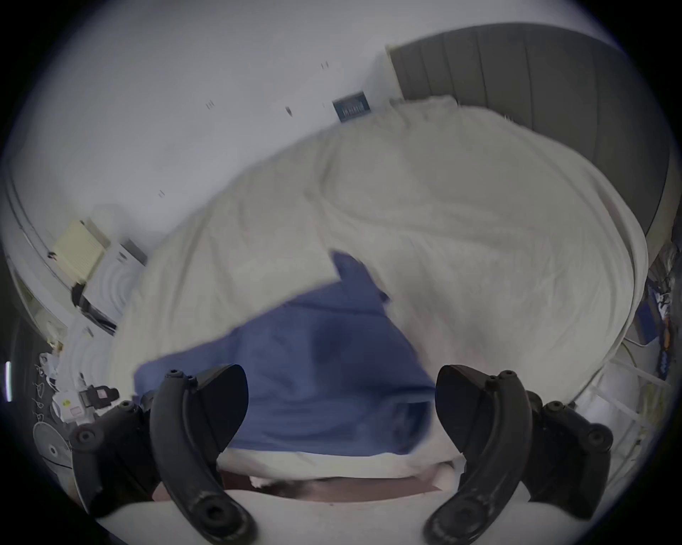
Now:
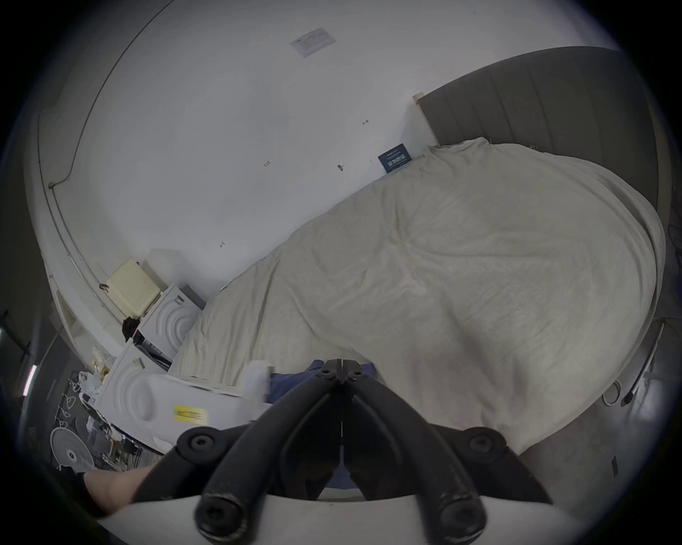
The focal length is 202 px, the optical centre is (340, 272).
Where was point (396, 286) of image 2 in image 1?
[303, 253]
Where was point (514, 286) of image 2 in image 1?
[441, 276]
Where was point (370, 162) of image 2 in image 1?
[323, 107]
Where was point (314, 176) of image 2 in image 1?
[259, 120]
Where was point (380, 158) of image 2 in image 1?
[335, 104]
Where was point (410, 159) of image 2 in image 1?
[369, 110]
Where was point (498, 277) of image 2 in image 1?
[424, 260]
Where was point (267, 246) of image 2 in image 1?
[206, 194]
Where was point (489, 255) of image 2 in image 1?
[419, 228]
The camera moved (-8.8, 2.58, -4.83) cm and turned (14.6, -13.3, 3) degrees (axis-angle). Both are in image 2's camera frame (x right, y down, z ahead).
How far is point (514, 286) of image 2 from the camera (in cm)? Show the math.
In image 1: (441, 276)
Lens distortion: too large to triangulate
Depth: about 21.7 cm
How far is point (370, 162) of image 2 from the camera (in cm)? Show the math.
In image 1: (323, 107)
Lens distortion: too large to triangulate
Depth: about 106.2 cm
